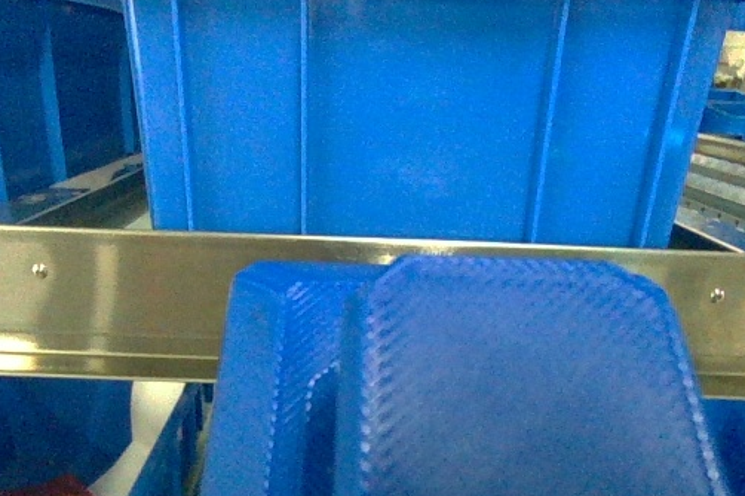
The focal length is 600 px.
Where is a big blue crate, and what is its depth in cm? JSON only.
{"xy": [330, 91], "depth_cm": 31.8}
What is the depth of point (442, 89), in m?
0.318
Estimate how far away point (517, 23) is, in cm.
30.4
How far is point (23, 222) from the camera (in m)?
0.366
